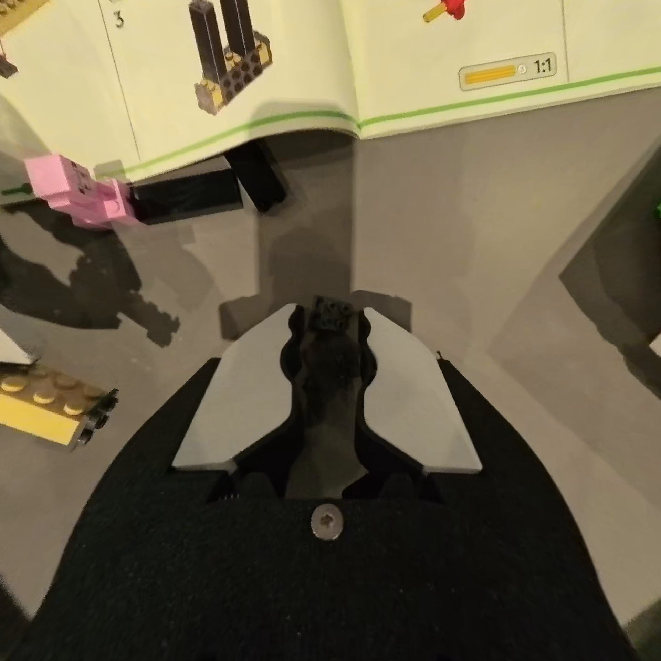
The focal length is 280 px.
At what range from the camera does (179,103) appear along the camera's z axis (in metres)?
0.124

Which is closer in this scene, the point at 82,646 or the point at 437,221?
the point at 82,646

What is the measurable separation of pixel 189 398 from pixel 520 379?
16.3 centimetres

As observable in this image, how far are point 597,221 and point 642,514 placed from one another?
173 millimetres

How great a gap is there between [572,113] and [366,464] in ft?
0.627

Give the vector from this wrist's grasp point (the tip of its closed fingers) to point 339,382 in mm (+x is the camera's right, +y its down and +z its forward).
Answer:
(5, 38, 7)

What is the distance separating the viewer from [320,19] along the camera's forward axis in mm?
118

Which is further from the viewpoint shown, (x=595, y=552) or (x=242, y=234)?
(x=595, y=552)

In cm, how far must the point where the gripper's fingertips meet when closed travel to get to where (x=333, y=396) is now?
4.7

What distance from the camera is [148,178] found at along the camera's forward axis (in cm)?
13.4

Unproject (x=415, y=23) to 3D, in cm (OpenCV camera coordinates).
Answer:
(3.9, -14.2, 12.8)

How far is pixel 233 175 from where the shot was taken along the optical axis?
5.10 inches

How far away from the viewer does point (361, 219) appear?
5.55 inches

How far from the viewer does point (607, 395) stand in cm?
15.5

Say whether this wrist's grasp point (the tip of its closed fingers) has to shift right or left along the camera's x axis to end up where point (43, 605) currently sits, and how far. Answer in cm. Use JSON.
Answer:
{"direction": "left", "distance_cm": 4.5}

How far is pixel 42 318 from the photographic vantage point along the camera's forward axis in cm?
14.2

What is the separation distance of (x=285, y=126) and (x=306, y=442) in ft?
0.503

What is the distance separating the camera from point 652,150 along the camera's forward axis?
140 millimetres

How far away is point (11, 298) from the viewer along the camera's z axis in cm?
14.1

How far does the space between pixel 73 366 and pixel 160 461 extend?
128mm

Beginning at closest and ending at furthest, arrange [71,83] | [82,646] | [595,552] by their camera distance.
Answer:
1. [82,646]
2. [71,83]
3. [595,552]

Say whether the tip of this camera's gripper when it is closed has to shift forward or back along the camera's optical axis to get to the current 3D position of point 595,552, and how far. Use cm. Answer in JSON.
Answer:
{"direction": "forward", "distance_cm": 2.3}

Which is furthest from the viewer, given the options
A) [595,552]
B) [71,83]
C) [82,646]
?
[595,552]

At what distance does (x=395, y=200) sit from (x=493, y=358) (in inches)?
3.91

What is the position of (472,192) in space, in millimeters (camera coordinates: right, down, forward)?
(72, -70, 140)

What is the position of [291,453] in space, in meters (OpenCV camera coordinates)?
(-0.010, 0.032, 0.073)
